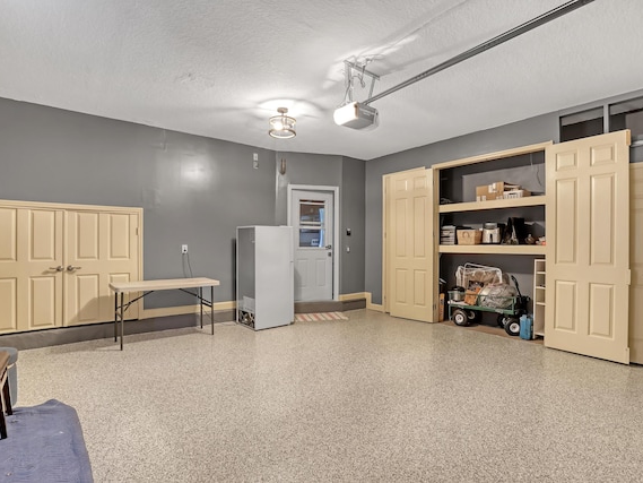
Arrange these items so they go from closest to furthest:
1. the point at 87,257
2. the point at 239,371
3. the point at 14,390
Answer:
the point at 14,390 → the point at 239,371 → the point at 87,257

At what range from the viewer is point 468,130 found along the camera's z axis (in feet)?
16.9

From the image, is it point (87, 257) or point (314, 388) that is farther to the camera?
point (87, 257)

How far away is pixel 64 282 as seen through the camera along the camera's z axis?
4.52 m

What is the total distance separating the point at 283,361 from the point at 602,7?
12.9 ft

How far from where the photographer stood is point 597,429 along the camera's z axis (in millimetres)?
2422

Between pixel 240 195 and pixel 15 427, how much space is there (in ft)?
13.5

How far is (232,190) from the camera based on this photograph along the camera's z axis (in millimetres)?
5932

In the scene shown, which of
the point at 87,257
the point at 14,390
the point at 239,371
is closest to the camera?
the point at 14,390

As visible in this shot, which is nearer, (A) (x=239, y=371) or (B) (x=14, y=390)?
(B) (x=14, y=390)

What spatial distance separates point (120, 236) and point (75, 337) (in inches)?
51.8

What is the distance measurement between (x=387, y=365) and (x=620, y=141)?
10.8 feet

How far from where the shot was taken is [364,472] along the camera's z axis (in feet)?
6.58

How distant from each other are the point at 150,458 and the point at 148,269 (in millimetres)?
3404

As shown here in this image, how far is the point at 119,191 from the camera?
16.2ft

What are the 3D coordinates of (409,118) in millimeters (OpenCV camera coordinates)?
(1132, -1574, 4707)

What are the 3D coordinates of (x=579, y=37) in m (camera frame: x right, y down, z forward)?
(1.99, -1.57, 2.80)

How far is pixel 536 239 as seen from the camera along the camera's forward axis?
481 cm

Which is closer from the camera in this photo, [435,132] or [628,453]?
[628,453]

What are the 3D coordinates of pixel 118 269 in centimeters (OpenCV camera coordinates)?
(-262, 37, 487)

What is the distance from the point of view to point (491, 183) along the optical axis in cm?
538

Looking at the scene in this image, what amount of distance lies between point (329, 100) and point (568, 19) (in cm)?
229

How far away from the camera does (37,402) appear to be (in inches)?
115
